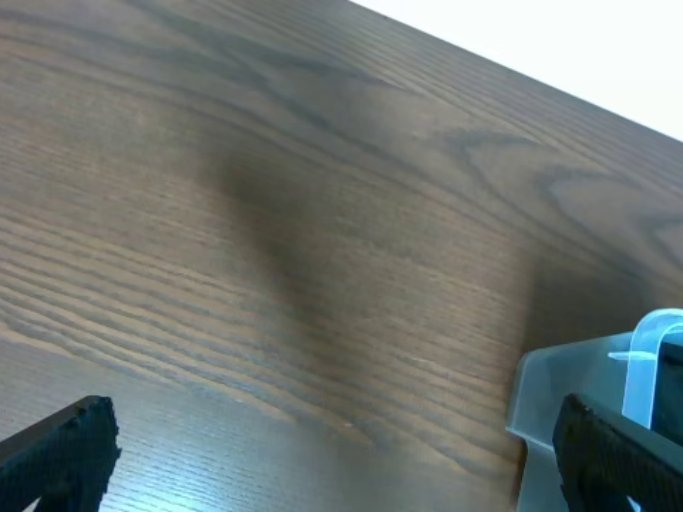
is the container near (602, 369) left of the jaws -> Nope
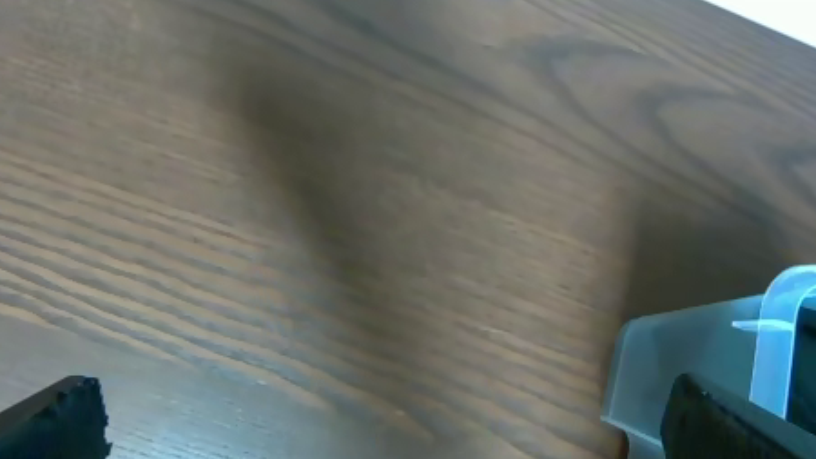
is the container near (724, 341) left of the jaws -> Nope
